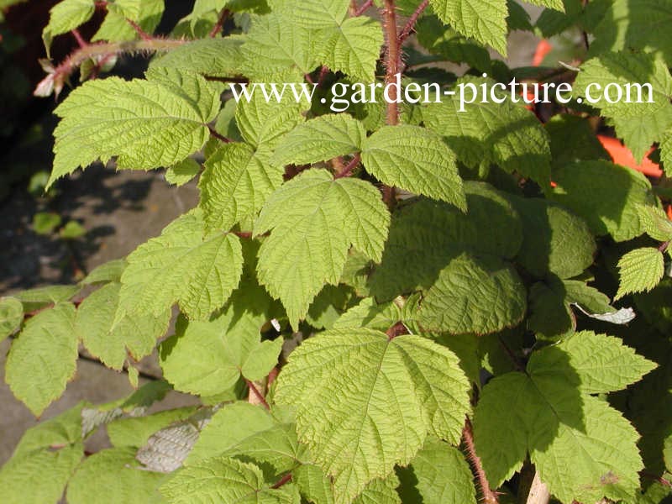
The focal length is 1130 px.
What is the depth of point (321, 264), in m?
0.532
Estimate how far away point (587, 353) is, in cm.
59.0
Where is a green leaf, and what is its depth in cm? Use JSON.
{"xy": [133, 122], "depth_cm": 57.8}
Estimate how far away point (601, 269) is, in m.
0.690
